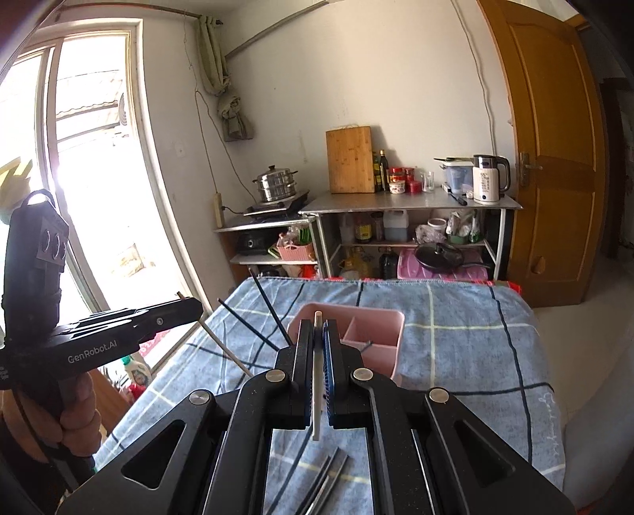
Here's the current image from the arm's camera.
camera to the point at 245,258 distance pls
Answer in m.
1.687 metres

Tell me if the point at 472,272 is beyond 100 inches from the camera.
no

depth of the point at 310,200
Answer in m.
1.720 metres

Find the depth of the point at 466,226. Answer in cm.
131.1 centimetres

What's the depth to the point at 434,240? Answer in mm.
1375 millimetres

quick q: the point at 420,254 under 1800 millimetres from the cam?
yes

